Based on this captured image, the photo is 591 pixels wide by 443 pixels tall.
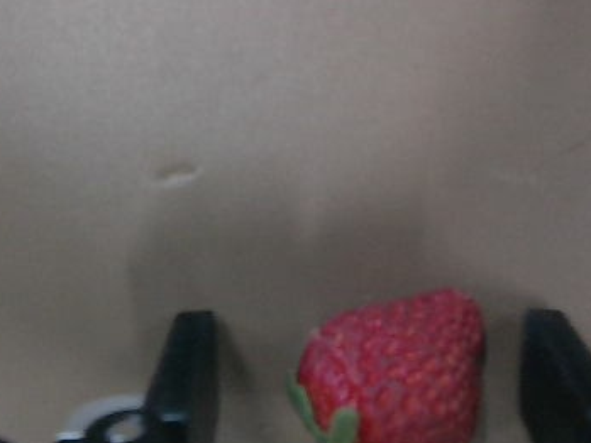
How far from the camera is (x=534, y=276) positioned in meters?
0.145

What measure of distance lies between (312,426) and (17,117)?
0.073 metres

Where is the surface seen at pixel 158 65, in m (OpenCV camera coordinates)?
(-0.023, -0.027, 0.134)

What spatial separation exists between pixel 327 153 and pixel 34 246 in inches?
2.23

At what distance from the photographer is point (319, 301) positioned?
5.87 inches

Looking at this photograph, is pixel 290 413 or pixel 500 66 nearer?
pixel 500 66

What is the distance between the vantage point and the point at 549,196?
13.9 centimetres

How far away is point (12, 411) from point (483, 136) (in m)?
0.105

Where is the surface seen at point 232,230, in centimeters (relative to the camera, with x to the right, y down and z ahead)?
(-1.1, 0.2, 14.4)

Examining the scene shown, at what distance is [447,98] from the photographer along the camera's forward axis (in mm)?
134

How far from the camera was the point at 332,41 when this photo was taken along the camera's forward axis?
0.430 feet

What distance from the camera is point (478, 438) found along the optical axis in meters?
0.159

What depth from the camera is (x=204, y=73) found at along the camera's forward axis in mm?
134

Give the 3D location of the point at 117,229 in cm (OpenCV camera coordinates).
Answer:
(-3.2, 0.1, 14.5)

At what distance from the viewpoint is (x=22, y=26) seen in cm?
13.2

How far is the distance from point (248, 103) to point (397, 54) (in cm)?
2.7

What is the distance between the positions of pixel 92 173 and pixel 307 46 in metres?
0.045

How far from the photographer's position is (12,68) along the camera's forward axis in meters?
0.135

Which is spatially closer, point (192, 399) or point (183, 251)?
point (192, 399)

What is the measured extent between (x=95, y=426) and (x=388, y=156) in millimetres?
65

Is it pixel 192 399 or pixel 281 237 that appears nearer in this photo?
pixel 192 399
